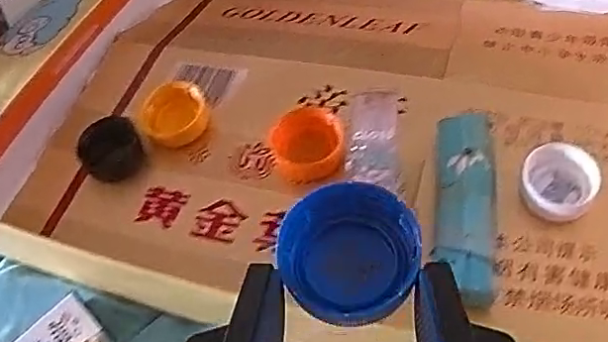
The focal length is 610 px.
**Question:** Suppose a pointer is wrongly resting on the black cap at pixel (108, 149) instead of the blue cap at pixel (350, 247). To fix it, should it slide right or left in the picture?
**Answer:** right

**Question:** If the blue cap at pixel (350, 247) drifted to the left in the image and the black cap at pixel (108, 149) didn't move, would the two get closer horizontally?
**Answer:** yes

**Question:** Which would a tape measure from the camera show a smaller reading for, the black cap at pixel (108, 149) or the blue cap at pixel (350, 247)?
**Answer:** the blue cap

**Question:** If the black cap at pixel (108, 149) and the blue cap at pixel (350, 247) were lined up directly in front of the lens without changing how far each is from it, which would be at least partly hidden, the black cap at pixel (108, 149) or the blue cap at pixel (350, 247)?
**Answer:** the black cap

